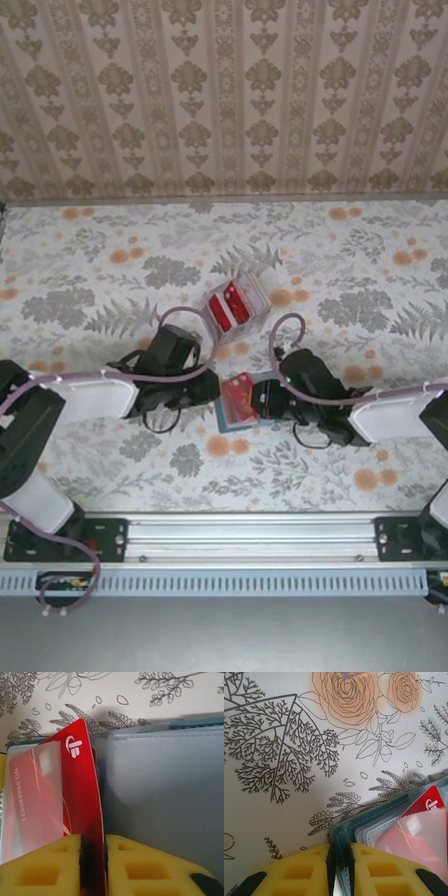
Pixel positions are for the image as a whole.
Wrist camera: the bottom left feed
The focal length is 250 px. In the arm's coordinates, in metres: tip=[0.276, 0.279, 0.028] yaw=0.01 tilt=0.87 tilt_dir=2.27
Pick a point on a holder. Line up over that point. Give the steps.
Holder: pixel (190, 803)
Spot straight below the gripper: (93, 846)
Error right in the picture ≈ 0.034 m
Error up in the picture ≈ 0.015 m
Picture right, in the arm's axes = (cos(yaw), sin(yaw)) = (cos(0.01), sin(0.01)) = (1.000, 0.010)
Picture up, in the arm's axes = (-sin(yaw), cos(yaw)) = (-0.010, 1.000)
Move = error right × picture right + error up × picture up = 0.034 × (1.000, 0.010) + 0.015 × (-0.010, 1.000) = (0.034, 0.015) m
Goal = tip + move = (0.276, 0.279) + (0.034, 0.015) = (0.310, 0.294) m
Length of the move = √(0.034² + 0.015²) = 0.037 m
Already lined up (within 0.02 m)? 0.037 ≥ 0.02, so no
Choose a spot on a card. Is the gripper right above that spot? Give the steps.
Card: pixel (85, 790)
Spot straight below the gripper: (93, 846)
Error right in the picture ≈ -0.001 m
Error up in the picture ≈ 0.020 m
Picture right, in the arm's axes = (cos(yaw), sin(yaw)) = (cos(0.01), sin(0.01)) = (1.000, 0.010)
Picture up, in the arm's axes = (-sin(yaw), cos(yaw)) = (-0.010, 1.000)
Move = error right × picture right + error up × picture up = -0.001 × (1.000, 0.010) + 0.020 × (-0.010, 1.000) = (-0.001, 0.020) m
Goal = tip + move = (0.276, 0.279) + (-0.001, 0.020) = (0.275, 0.299) m
Length of the move = √((-0.001)² + 0.020²) = 0.02002 m
Lined up (within 0.02 m)? 0.02002 ≥ 0.02, so no
